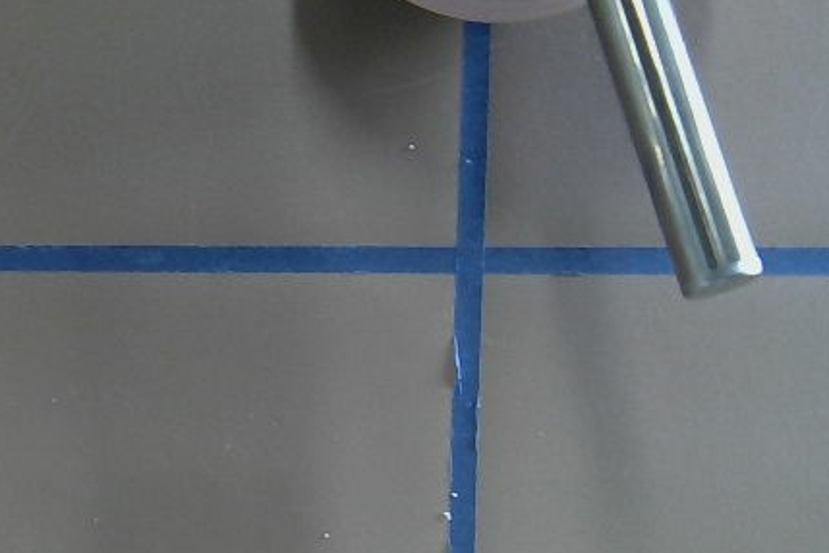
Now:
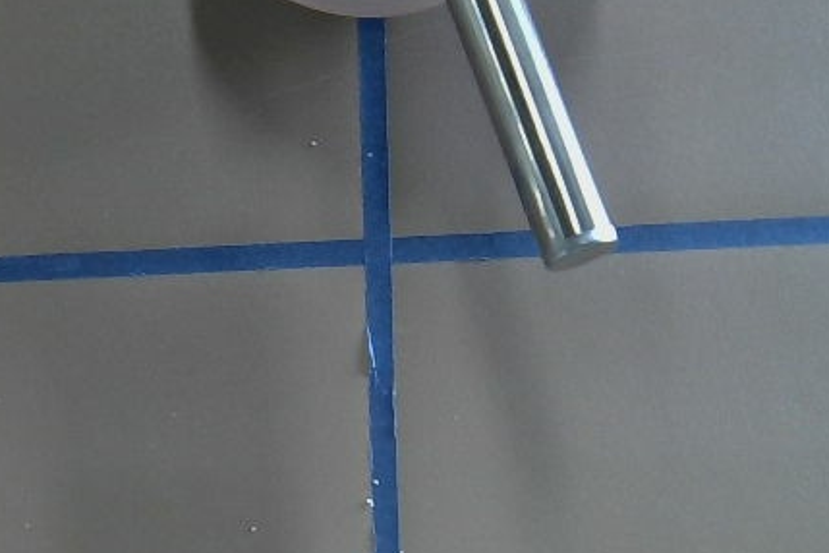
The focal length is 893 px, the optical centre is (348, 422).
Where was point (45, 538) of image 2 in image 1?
[113, 534]
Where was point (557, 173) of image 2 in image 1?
[703, 200]
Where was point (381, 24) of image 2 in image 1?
[488, 28]
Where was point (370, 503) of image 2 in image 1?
[447, 516]
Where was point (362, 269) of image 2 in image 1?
[452, 277]
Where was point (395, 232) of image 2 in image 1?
[489, 242]
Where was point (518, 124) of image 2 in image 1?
[664, 146]
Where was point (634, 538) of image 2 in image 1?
out of view
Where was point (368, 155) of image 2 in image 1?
[465, 161]
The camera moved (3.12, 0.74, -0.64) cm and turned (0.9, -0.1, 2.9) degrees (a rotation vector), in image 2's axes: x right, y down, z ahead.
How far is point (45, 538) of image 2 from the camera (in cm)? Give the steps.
In image 1: (113, 534)
Lens distortion: small
With the camera's turn undone = (113, 534) rotated by (-0.9, 0.1, -2.9) degrees = (120, 560)
Shift in x = 120 − 45 = 75 px
Pixels from centre = 120 − 348 = -228 px
Depth = (focal length × move right − pixels from centre × move ahead) ÷ shift = (893 × 3.12 − (-228) × (-0.64)) ÷ 75 = (2786.16 − 145.92) ÷ 75 = 2640.24 ÷ 75 = 35.2 cm
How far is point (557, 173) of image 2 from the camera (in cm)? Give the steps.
In image 1: (703, 200)
Lens distortion: small
With the camera's turn undone = (703, 200) rotated by (-0.9, 0.1, -2.9) degrees = (692, 197)
Shift in x = 692 − 557 = 135 px
Pixels from centre = 692 − 348 = 344 px
Depth = (focal length × move right − pixels from centre × move ahead) ÷ shift = (893 × 3.12 − 344 × (-0.64)) ÷ 135 = (2786.16 − (-220.16)) ÷ 135 = 3006.32 ÷ 135 = 22.3 cm
